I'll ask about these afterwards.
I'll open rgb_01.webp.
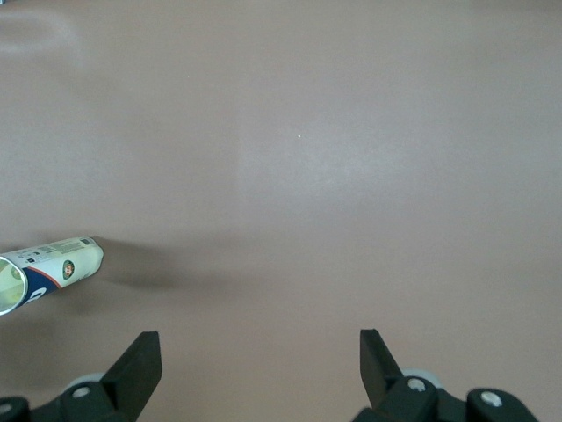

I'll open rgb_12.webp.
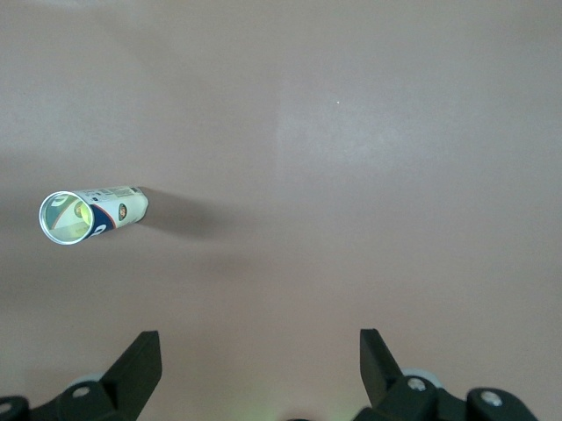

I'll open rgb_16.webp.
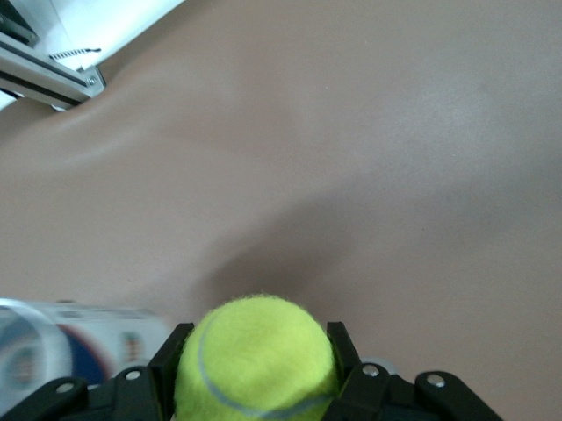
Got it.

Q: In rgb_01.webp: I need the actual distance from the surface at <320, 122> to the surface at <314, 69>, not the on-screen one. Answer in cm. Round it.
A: About 9 cm
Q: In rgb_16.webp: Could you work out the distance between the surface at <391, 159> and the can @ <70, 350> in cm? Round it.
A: About 35 cm
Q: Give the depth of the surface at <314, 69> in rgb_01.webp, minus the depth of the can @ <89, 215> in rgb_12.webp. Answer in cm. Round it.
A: 10 cm
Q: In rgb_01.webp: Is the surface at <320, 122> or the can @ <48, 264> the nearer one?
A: The can @ <48, 264>
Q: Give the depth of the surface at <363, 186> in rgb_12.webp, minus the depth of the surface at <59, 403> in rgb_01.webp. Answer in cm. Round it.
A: 56 cm
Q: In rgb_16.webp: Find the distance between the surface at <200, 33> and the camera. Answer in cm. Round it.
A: About 43 cm
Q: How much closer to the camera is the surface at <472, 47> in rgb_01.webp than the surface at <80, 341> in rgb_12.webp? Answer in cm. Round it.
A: 10 cm
